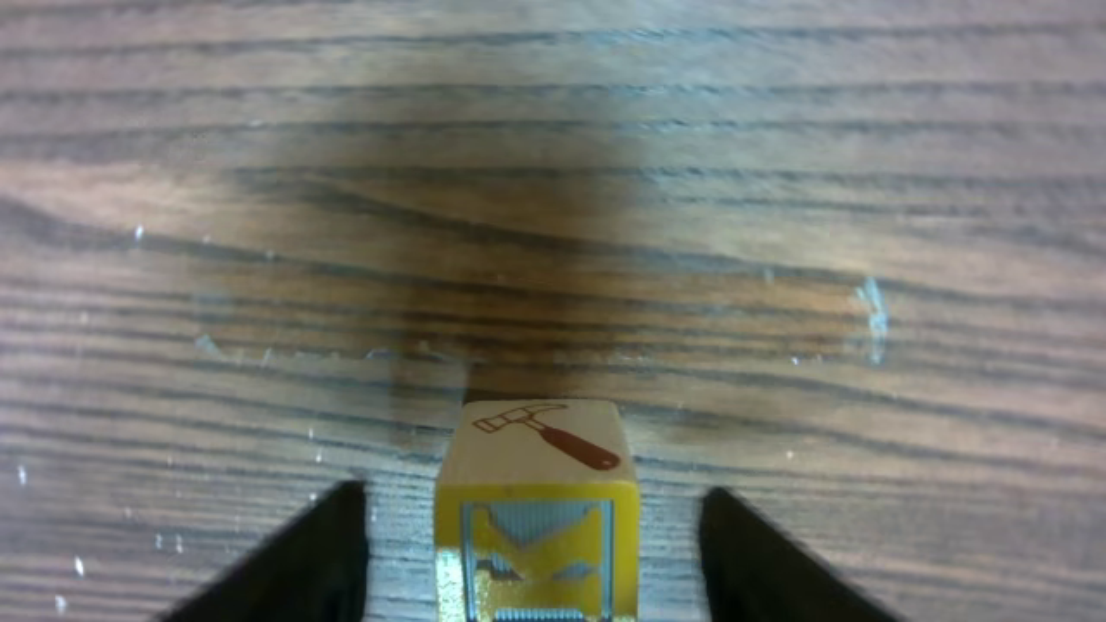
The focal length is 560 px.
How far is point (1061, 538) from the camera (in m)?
0.117
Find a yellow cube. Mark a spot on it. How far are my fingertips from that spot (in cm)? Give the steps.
Where the fingertips would meet: at (546, 514), depth: about 9.5 cm
Yellow cube: at (536, 495), depth: about 7.9 cm
Forward = object depth - fingertip depth = 7.9 - 9.5 = -1.6 cm
Right of the fingertips: about -0.1 cm
Down from the fingertips: about -0.9 cm
Distance = sqrt(forward^2 + right^2 + down^2) = sqrt((-1.6)^2 + (-0.1)^2 + (-0.9)^2) = 1.8 cm
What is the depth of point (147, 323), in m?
0.106
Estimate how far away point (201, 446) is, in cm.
11.2
